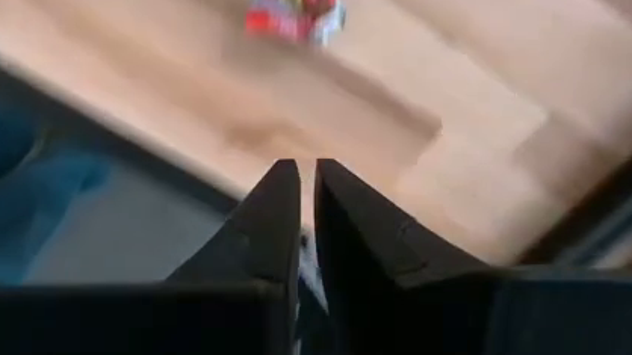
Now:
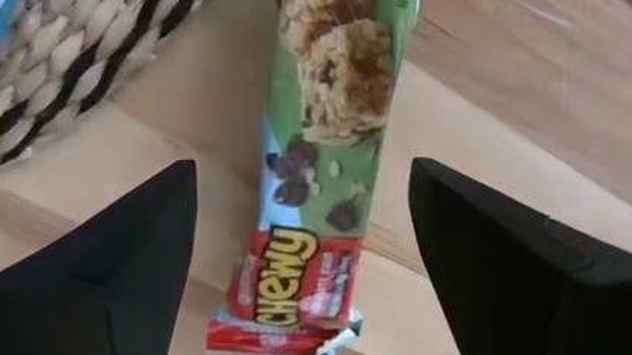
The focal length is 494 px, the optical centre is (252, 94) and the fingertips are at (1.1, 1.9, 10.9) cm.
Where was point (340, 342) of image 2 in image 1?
[330, 31]
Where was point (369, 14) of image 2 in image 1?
out of view
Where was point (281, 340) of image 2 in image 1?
[293, 23]
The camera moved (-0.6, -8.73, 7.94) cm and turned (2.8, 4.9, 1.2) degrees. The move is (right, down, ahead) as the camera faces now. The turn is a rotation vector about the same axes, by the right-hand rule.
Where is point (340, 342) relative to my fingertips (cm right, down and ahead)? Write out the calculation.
Match in image 1: (330, 31)
Lens distortion: small
Without the rotation = (330, 31) rotated by (-2.8, -4.9, -1.2) degrees = (286, 55)
Parallax in y = 55 - 342 = -287 px
Pixels from centre = 55 - 94 = -39 px
Depth = (focal length × move down - pixels from centre × move ahead) / parallax = (494 × (-8.73) - (-39) × 7.94) / (-287) = (-4312.62 - (-309.66)) / (-287) = -4002.96 / (-287) = 13.9 cm
Right of the camera = (x - centre x) × depth / focal length = (340 - 252) × 13.9 / 494 = 2.5 cm
Down from the camera = (y - centre y) × depth / focal length = (342 - 94) × 13.9 / 494 = 7.0 cm
Offset = (right, down, depth) - fingertips = (2.5, 7.0, 13.9) - (1.1, 1.9, 10.9) = (1.4, 5.1, 3.0) cm
Between the fingers? no
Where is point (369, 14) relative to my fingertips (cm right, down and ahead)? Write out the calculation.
Match in image 1: out of view, so can't triangulate
Depth by eye ≈ 10.6 cm
Right of the camera = (x - centre x) × depth / focal length = (369 - 252) × 10.6 / 494 = 2.5 cm
Down from the camera = (y - centre y) × depth / focal length = (14 - 94) × 10.6 / 494 = -1.7 cm
Offset = (right, down, depth) - fingertips = (2.5, -1.7, 10.6) - (1.1, 1.9, 10.9) = (1.4, -3.6, -0.3) cm
Between the fingers? no
